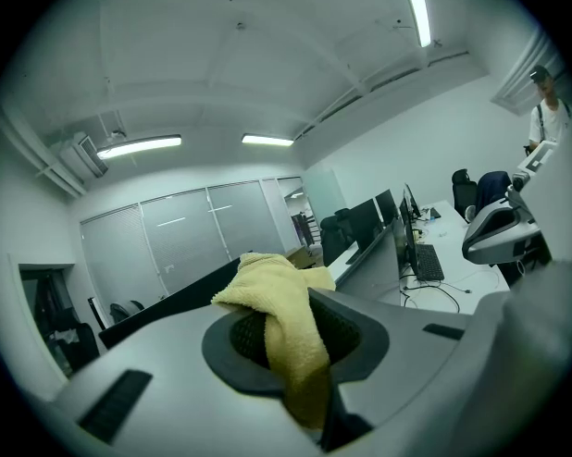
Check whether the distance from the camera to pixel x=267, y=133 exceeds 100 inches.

Yes

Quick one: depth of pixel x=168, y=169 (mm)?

About 1907 millimeters from the camera.

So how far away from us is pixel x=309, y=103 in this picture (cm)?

It's about 244.6 centimeters away.

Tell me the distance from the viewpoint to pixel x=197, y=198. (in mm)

Approximately 2199 millimeters.

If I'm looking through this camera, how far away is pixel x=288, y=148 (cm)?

About 377.1 centimeters from the camera.

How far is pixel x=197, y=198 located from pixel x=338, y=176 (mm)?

Close to 3218 millimeters.

